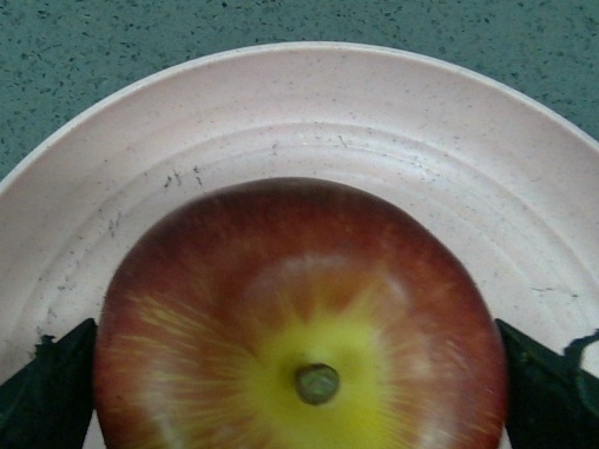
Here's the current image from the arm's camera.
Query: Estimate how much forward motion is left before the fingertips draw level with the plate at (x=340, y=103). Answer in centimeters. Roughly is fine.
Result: That'd be 8 cm.
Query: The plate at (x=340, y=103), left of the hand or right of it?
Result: From what I can see, right.
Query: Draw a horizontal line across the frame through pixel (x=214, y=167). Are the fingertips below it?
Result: Yes.
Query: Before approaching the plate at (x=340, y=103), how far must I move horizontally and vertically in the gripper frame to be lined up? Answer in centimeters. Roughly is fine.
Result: You'd move 2 cm to the right and 3 cm up.
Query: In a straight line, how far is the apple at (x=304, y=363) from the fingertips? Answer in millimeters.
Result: It's 32 mm.
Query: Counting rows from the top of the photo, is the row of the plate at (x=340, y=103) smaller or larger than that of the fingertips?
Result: The row number is smaller for the plate at (x=340, y=103).
